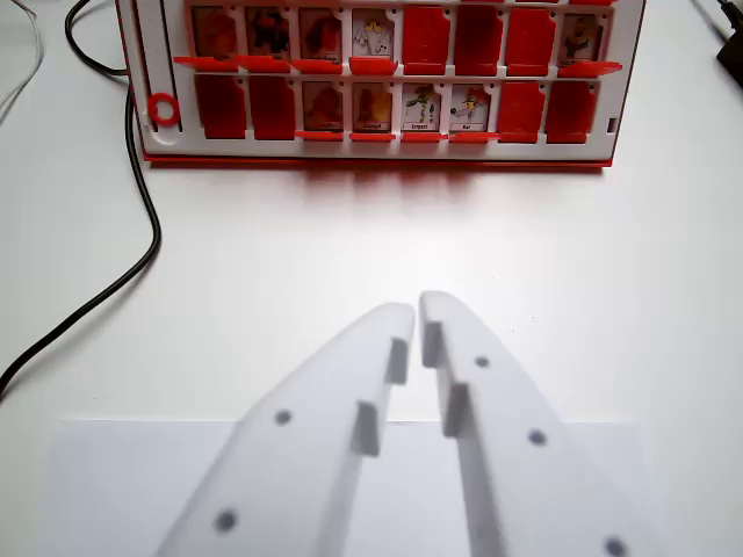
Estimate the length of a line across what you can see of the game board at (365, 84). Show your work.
Physical size ≈ 30.2 cm
Opposite edges: (136, 84), (628, 84)
Apparent size = 628 - 136 = 492 px
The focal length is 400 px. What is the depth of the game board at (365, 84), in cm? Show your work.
Distance from the camera = focal length * physical size / apparent size = 400 * 30.2 / 492 = 24.6 cm
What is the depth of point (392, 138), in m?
0.24
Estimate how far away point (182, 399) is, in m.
0.21
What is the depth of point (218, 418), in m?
0.20
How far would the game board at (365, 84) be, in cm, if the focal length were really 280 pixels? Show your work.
Distance from the camera = focal length * physical size / apparent size = 280 * 30.2 / 492 = 17.2 cm
